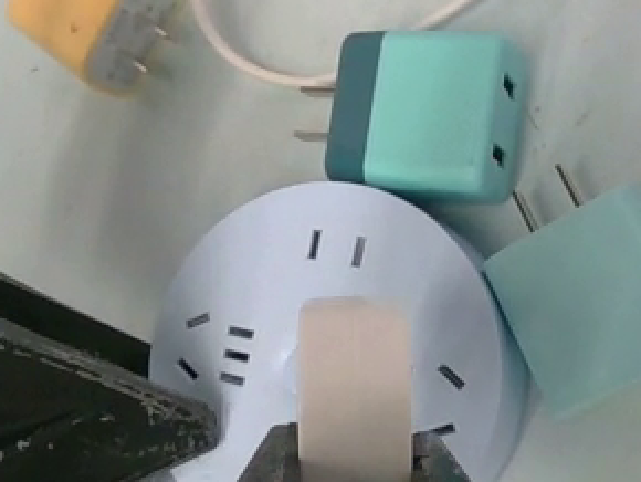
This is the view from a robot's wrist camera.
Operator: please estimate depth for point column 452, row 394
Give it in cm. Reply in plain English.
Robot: Roughly 20.3cm from the viewpoint.
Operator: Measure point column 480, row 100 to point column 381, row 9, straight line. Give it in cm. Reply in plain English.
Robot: Estimated: 6.1cm.
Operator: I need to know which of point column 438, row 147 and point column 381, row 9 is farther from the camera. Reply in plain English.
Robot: Probably point column 381, row 9.
